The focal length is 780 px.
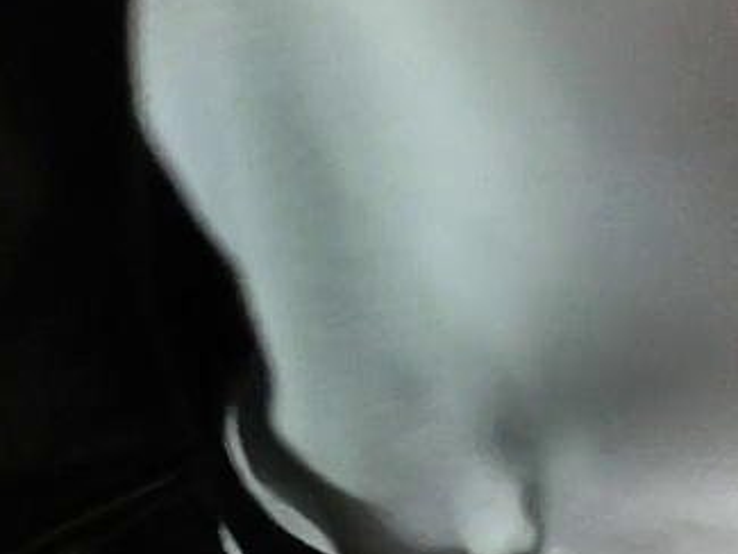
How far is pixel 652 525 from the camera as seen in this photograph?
0.241ft

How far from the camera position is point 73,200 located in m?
0.112

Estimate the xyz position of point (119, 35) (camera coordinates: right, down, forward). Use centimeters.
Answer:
(-3.8, -3.6, 11.0)

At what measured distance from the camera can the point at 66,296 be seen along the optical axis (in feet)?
0.374

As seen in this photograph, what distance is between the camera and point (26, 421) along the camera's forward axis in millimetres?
113

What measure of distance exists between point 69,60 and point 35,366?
0.047 m

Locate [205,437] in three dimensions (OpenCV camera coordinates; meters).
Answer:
(-0.028, 0.027, 0.128)

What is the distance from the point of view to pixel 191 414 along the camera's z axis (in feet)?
0.415

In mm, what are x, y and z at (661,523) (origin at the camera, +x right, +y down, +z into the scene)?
(30, 25, 73)

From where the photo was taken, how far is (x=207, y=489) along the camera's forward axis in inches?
5.09

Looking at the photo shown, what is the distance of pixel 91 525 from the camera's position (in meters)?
0.121

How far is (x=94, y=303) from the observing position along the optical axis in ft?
0.382

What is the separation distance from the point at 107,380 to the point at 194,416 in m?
0.016

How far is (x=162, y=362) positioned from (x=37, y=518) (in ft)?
0.111

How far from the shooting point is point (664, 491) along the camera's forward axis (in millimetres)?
71
